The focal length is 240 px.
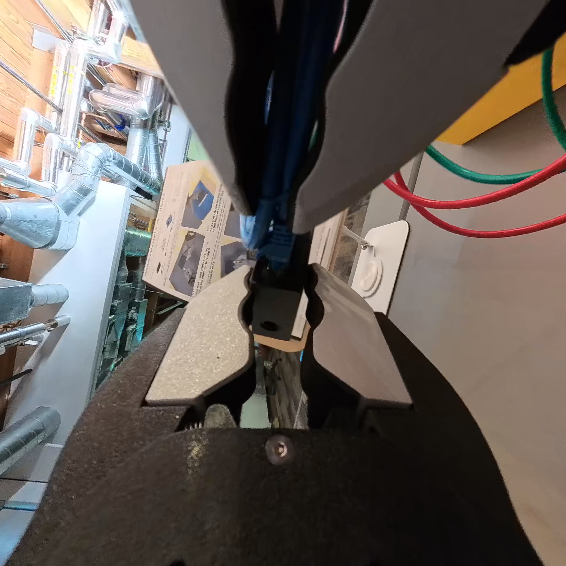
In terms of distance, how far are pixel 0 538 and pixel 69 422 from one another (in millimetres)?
890

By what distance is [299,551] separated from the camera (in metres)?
0.038

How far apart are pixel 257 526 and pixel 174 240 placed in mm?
541

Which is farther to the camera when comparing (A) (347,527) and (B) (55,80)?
(B) (55,80)

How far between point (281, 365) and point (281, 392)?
21.28 inches

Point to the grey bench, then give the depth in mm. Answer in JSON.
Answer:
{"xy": [490, 337], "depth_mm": 248}

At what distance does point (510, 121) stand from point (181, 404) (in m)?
0.431

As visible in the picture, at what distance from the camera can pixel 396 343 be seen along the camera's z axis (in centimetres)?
7.9

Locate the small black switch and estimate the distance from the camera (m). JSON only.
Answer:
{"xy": [274, 309], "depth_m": 0.114}

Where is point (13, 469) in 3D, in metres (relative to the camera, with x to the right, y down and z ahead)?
(-2.802, 1.936, 2.465)

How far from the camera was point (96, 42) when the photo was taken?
2.185 meters

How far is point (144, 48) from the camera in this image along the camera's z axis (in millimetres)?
2384

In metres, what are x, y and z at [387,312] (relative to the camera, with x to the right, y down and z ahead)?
(0.189, 0.052, 0.429)

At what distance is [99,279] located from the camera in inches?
99.93

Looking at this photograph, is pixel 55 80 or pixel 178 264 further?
pixel 55 80

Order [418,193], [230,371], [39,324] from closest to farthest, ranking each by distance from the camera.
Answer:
[230,371] < [418,193] < [39,324]

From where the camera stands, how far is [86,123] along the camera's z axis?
3.066m

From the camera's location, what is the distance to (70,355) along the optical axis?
2566 mm

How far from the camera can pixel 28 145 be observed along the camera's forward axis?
204.4 centimetres
